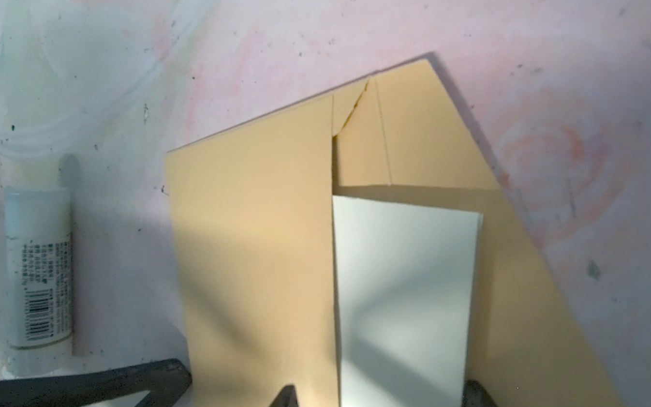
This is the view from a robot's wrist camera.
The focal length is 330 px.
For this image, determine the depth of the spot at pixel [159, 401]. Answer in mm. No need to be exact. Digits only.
154
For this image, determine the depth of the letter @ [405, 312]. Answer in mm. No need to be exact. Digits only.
97
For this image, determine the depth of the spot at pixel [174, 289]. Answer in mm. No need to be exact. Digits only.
167
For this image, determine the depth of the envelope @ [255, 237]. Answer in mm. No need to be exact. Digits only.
135
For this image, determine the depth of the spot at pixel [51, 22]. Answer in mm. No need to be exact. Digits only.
225
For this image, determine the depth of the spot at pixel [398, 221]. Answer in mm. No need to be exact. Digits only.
98
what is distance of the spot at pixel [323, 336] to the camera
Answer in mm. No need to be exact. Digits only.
117
